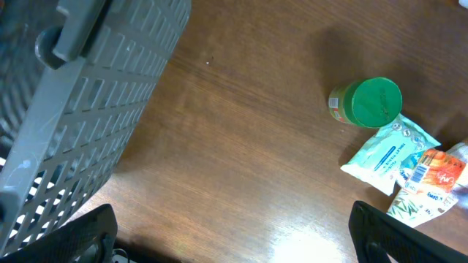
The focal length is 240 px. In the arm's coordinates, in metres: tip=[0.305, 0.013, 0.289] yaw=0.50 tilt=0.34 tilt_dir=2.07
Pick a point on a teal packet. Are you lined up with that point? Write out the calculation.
Teal packet: at (400, 139)
Spot straight below the gripper: (234, 132)
Error right in the picture: about 0.245 m
Error up in the picture: about -0.003 m
Picture right, in the arm's axes = (cos(yaw), sin(yaw)) = (cos(0.50), sin(0.50)) = (0.878, 0.479)
Picture up, in the arm's axes = (-sin(yaw), cos(yaw)) = (-0.479, 0.878)
Move = error right * picture right + error up * picture up = 0.245 * (0.878, 0.479) + (-0.003) * (-0.479, 0.878) = (0.217, 0.115) m
Goal = tip + move = (0.305, 0.013) + (0.217, 0.115) = (0.522, 0.128) m
Length of the move = sqrt(0.217^2 + 0.115^2) = 0.246 m
Lined up (within 0.02 m)? 0.246 >= 0.02, so no
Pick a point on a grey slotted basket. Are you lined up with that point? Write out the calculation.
Grey slotted basket: at (93, 93)
Spot straight below the gripper: (234, 132)
Error right in the picture: about -0.104 m
Error up in the picture: about 0.051 m
Picture right, in the arm's axes = (cos(yaw), sin(yaw)) = (cos(0.50), sin(0.50)) = (0.878, 0.479)
Picture up, in the arm's axes = (-sin(yaw), cos(yaw)) = (-0.479, 0.878)
Move = error right * picture right + error up * picture up = -0.104 * (0.878, 0.479) + 0.051 * (-0.479, 0.878) = (-0.116, -0.005) m
Goal = tip + move = (0.305, 0.013) + (-0.116, -0.005) = (0.189, 0.008) m
Length of the move = sqrt((-0.116)^2 + (-0.005)^2) = 0.116 m
Lined up (within 0.02 m)? 0.116 >= 0.02, so no
